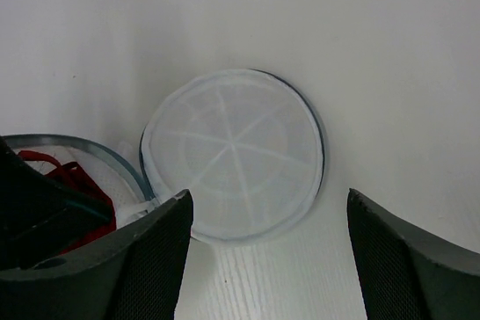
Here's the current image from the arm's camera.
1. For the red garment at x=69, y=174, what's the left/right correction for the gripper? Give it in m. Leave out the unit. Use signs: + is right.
-0.157
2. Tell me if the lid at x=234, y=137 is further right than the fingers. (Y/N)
N
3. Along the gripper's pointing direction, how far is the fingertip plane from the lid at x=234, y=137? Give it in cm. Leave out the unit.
13.8
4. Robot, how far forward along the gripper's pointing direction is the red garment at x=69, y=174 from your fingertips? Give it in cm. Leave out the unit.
8.0
